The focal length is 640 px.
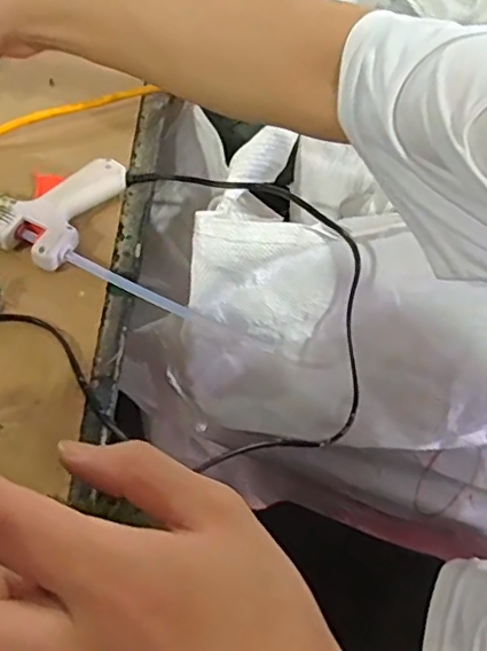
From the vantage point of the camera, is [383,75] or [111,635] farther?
[383,75]

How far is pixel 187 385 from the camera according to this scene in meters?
0.56

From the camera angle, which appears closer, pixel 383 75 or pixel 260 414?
pixel 383 75

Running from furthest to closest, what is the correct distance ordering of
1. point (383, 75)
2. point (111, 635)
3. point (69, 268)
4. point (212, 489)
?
point (69, 268)
point (383, 75)
point (212, 489)
point (111, 635)

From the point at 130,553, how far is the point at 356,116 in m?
0.27

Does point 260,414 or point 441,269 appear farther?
point 260,414

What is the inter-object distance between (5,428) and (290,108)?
269 mm

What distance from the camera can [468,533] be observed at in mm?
638

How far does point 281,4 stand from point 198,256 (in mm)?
177

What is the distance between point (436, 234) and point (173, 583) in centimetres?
27.8

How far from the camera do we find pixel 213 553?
20.6 centimetres

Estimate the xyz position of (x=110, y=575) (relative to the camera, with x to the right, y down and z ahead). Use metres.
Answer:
(-0.037, 0.069, 0.183)

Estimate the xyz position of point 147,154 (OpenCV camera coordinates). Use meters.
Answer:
(-0.086, -0.154, 0.559)

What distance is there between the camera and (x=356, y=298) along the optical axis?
47.8 cm

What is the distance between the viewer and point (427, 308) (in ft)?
1.58

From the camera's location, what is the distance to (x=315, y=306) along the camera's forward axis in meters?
0.47

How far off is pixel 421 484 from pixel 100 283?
374mm

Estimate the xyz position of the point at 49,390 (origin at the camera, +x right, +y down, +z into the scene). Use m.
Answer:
(-0.126, 0.042, 0.417)

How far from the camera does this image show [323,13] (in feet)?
1.18

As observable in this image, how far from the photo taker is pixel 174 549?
0.20 m

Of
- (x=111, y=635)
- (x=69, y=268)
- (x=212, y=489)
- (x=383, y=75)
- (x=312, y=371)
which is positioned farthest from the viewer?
(x=312, y=371)

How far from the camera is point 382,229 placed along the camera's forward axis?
1.481 ft

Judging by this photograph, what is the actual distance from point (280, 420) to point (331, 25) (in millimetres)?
342
